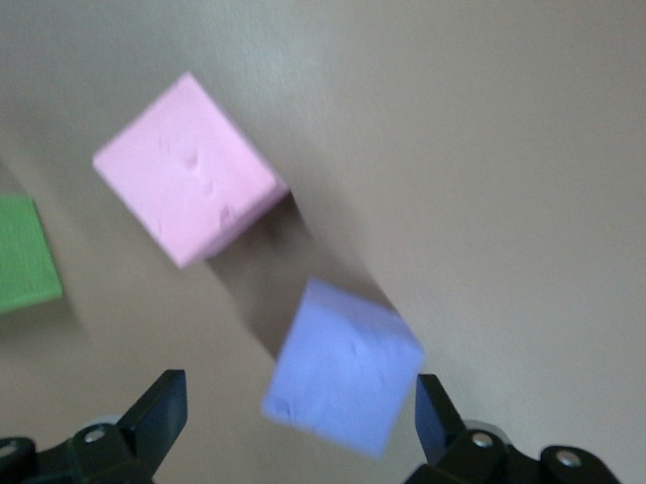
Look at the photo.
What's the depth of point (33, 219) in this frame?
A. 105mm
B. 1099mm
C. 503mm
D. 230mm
D

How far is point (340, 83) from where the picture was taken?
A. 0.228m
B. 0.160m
A

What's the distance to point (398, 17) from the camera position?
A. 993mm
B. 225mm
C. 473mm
B

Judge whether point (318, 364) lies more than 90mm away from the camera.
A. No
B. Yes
B

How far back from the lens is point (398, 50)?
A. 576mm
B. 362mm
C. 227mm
C

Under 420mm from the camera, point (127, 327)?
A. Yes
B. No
A

